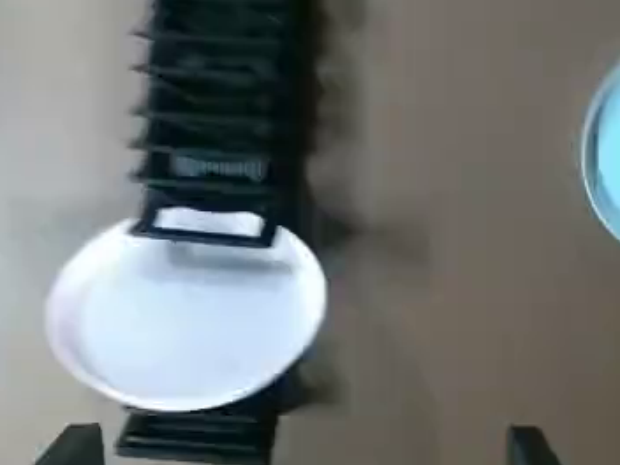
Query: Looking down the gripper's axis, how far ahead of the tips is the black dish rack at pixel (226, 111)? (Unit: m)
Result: About 0.360m.
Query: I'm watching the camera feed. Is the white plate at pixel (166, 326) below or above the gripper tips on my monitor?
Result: Above.
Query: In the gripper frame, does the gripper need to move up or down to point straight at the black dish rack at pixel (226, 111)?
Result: Up.
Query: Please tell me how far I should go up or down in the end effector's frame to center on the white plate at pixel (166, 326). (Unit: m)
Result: 0.074m down.
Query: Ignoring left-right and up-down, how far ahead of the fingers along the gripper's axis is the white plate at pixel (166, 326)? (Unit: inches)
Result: About 12.2in.
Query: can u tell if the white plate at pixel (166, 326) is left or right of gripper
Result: Left.
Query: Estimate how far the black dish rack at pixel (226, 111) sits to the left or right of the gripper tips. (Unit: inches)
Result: 3.2in to the left.
